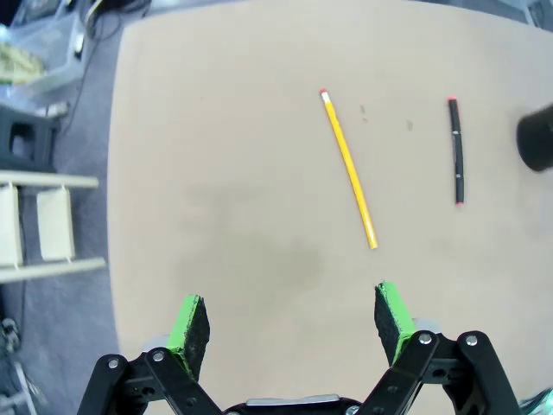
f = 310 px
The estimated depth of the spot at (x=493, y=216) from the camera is 0.325 m.
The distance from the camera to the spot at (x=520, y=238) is 0.321 m.
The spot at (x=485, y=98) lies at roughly 0.327 m from the camera.
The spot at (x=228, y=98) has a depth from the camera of 0.353 m.
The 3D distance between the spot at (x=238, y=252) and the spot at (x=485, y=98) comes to 0.371 m.
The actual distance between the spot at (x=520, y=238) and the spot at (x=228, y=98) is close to 0.414 m.
